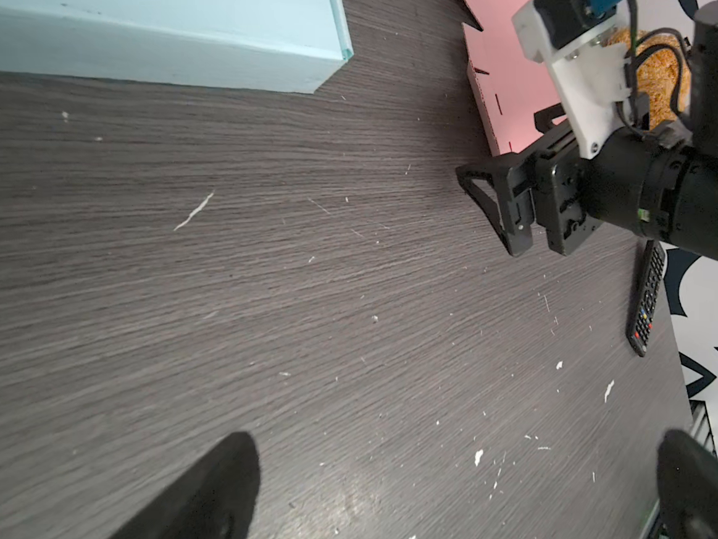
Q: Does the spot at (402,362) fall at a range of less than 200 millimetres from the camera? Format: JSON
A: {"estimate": false}
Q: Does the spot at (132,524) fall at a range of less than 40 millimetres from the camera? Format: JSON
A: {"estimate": false}
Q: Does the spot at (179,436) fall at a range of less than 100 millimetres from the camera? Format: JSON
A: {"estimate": false}
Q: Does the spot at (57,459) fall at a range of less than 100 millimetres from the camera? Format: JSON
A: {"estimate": false}
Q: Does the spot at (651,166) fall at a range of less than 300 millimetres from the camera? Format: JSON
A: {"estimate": true}
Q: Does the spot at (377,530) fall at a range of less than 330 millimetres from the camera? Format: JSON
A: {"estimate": true}
